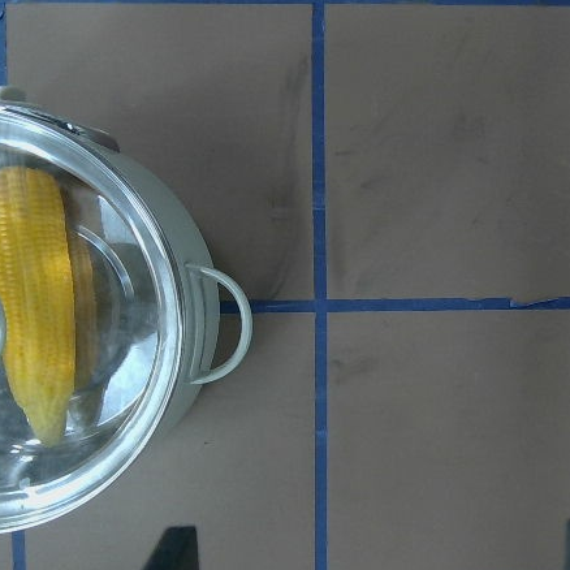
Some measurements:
how much do we translate the arm in the plane perpendicular to the gripper's axis to target the corn @ 18,198
Answer: Move the gripper 0.208 m to the left and 0.109 m up.
Q: in the gripper frame, how should the end effector translate to align with the lid @ 47,331?
Answer: That's 0.193 m to the left and 0.026 m up.
Going 0.4 m along the direction the fingers point: short of the lid @ 47,331 still? Reply YES or NO.
Answer: NO
